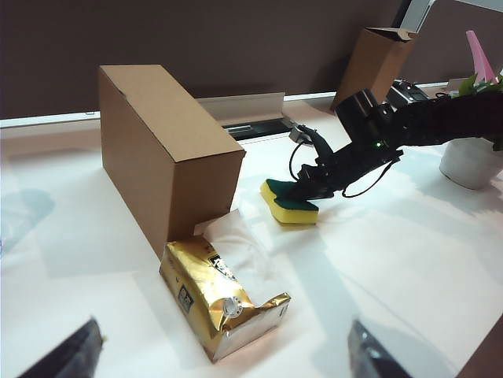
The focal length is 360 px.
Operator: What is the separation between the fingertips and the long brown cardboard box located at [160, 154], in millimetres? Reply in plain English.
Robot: The long brown cardboard box located at [160, 154] lies roughly 323 millimetres from the fingertips.
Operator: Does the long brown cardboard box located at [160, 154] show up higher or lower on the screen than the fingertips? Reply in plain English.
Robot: The long brown cardboard box located at [160, 154] is higher in the photo.
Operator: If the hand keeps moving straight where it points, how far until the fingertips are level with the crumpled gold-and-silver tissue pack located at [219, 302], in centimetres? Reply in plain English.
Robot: Only counting the approach direction, the crumpled gold-and-silver tissue pack located at [219, 302] is forward of the fingertip plane by 21.1 centimetres.
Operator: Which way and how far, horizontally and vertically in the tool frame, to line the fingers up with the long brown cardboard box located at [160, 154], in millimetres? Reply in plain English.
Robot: The alignment correction needed for the long brown cardboard box located at [160, 154] in the gripper frame is 101 millimetres to the left and 77 millimetres down.
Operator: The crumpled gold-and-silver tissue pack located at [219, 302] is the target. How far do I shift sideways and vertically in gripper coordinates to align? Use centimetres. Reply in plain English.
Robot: In the tool frame, pointing the fingers straight at the crumpled gold-and-silver tissue pack located at [219, 302] calls for a shift of 3.4 centimetres to the left and 21.1 centimetres down.
